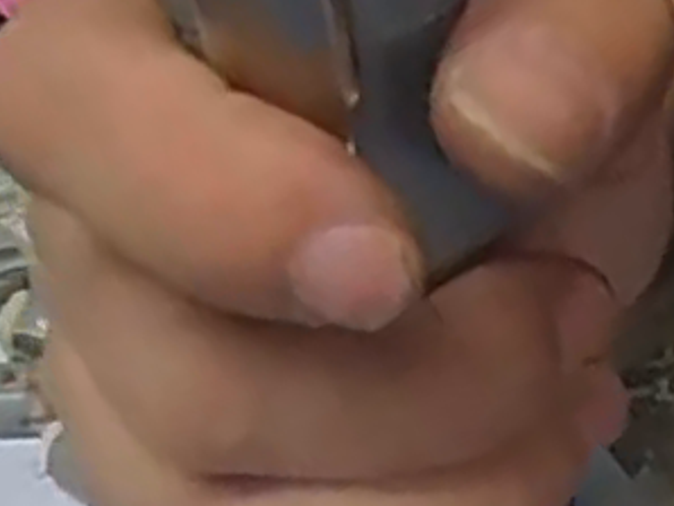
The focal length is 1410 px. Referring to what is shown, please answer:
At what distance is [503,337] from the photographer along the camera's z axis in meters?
0.143

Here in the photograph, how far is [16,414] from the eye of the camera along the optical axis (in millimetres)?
388

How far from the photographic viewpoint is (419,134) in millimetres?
142

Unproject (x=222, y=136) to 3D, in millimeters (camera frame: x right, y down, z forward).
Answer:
(-10, -10, 124)

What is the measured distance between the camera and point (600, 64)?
0.133 m

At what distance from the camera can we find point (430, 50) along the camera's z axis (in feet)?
0.458

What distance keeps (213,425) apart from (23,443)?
26.1 centimetres

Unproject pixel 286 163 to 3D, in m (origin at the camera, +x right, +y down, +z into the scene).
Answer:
(-0.004, -0.008, 0.124)

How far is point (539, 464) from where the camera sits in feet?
0.497

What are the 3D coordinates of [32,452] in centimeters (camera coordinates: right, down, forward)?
(-8.3, 5.5, 38.4)

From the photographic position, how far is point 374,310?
12.6cm

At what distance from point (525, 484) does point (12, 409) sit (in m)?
0.261

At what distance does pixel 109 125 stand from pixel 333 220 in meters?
0.023

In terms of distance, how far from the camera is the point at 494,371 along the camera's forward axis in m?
0.143

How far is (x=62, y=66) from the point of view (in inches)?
5.11
